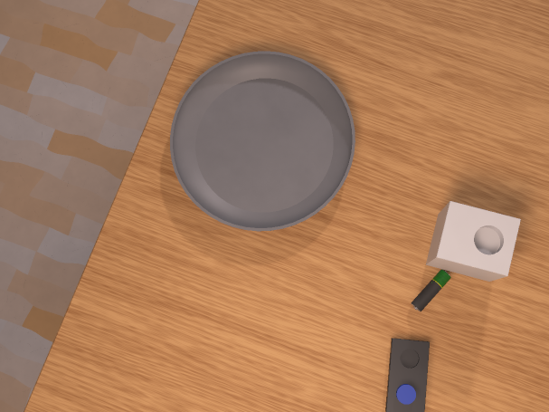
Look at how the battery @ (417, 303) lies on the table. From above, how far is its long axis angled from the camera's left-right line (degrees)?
47

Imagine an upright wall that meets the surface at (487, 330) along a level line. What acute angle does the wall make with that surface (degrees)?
90

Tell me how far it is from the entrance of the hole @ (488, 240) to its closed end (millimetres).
14

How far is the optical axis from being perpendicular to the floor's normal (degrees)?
78

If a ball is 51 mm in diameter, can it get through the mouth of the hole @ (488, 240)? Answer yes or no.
no

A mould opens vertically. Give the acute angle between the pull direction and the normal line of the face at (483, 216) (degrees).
0

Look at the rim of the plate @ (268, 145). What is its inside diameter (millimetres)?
198

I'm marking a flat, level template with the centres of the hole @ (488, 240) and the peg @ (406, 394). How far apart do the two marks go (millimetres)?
172

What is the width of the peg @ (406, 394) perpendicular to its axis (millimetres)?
20

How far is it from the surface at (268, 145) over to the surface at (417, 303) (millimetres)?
241

